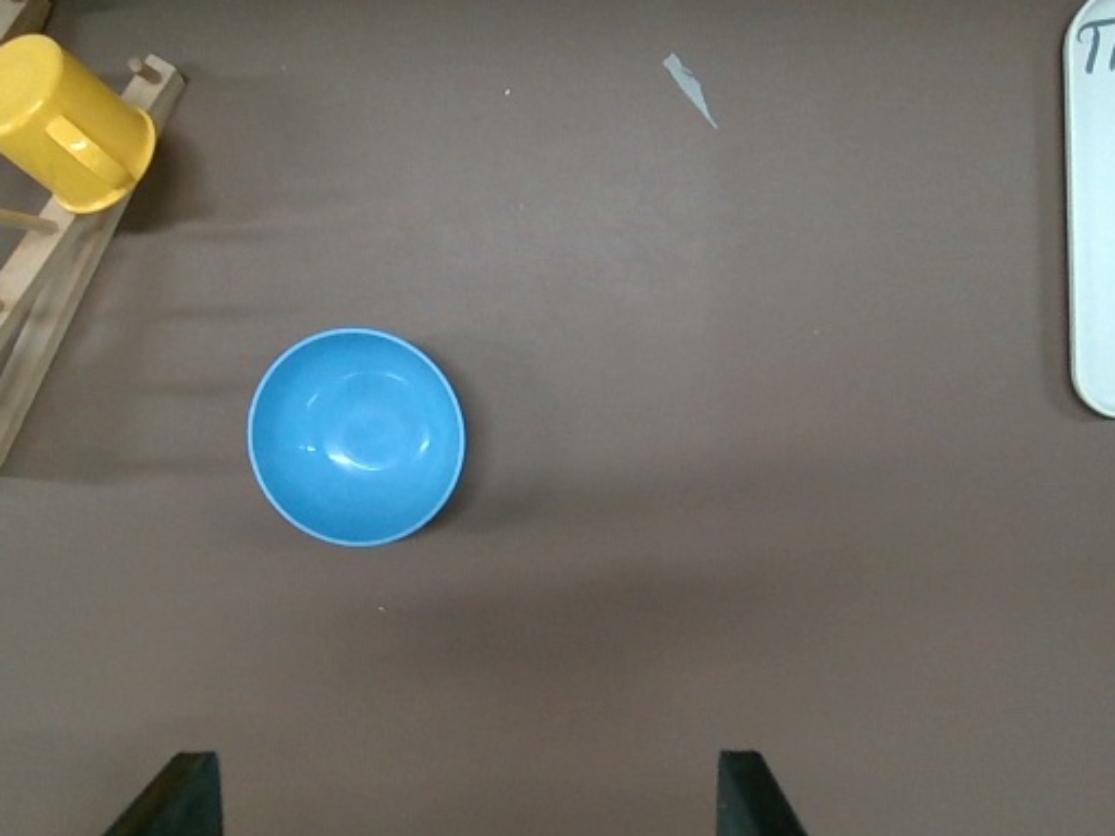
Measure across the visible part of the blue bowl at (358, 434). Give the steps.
Actual size ≈ 13.4 cm
Edge pixels: (357, 329), (357, 545)
Size in the image = 545 - 329 = 216 px
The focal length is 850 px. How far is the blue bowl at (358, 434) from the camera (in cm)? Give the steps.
Distance from the camera = focal length · actual size / size in the image = 850 · 13.4 / 216 = 52.7 cm
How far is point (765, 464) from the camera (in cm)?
55.9
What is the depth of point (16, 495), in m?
0.582
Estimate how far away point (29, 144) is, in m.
0.443
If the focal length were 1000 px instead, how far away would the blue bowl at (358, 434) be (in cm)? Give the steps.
Distance from the camera = focal length · actual size / size in the image = 1000 · 13.4 / 216 = 62.0 cm
